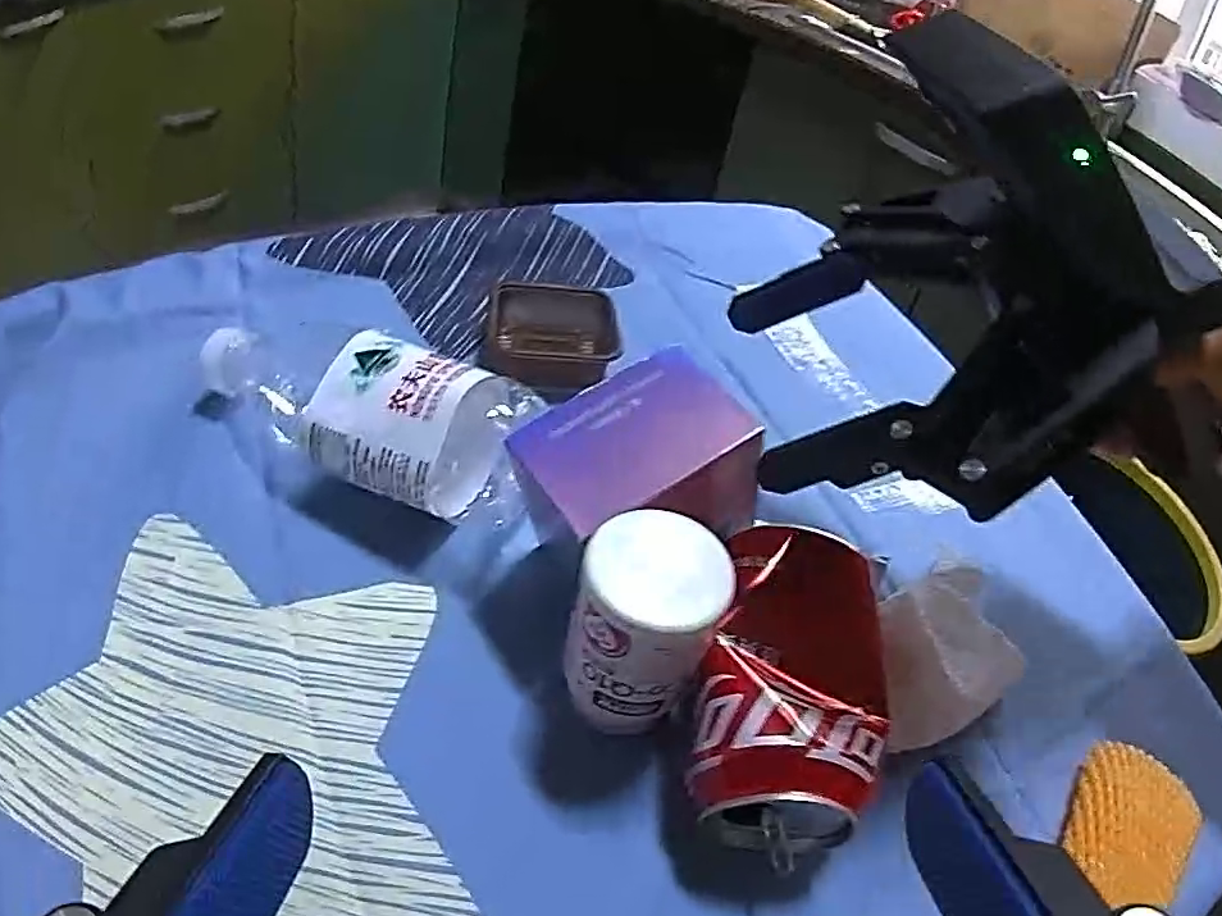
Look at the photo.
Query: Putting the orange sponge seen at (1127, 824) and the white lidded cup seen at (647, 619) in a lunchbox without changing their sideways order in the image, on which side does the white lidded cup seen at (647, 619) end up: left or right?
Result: Left
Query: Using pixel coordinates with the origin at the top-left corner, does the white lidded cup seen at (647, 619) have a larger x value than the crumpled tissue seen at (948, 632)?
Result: No
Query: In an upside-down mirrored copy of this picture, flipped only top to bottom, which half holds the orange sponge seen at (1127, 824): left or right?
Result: Right
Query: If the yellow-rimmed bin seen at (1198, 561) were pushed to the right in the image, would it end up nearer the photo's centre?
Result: No
